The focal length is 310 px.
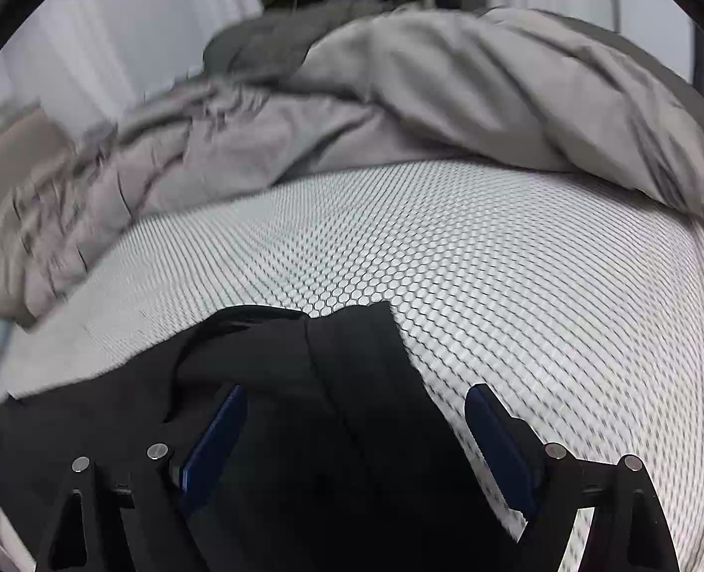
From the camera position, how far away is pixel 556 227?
0.252 meters

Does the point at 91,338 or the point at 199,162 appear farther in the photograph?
the point at 199,162

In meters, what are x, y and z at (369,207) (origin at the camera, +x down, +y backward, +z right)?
(-0.088, -0.341, 0.020)

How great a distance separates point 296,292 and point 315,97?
327 millimetres

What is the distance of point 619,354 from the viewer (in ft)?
0.538

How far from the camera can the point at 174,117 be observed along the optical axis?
48.7cm

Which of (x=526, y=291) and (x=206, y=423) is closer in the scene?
(x=206, y=423)

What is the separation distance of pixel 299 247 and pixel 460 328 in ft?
0.615

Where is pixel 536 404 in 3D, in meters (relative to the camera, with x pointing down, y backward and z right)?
(0.074, -0.164, 0.119)

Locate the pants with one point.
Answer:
(333, 412)

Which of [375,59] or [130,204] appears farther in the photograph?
[130,204]

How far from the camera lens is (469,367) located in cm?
19.3

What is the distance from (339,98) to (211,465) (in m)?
0.476

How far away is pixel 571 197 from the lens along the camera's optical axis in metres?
0.274

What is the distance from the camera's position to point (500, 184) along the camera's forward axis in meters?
0.313

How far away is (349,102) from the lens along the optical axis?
0.402 metres

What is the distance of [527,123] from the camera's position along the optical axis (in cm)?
28.1

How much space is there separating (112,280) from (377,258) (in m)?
0.463
